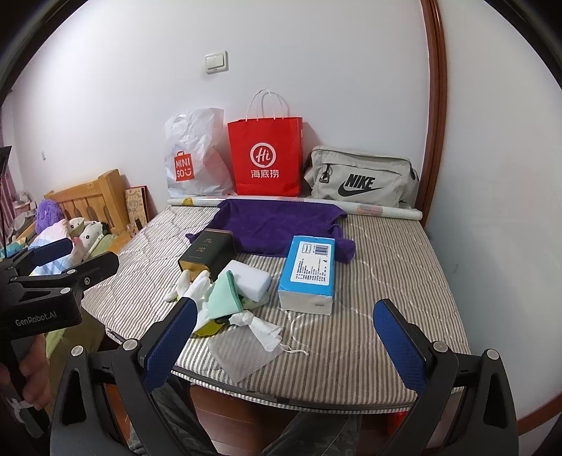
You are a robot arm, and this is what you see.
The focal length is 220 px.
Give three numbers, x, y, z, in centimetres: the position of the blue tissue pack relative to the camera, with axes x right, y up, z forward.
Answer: (3.7, -6.8, 35.6)
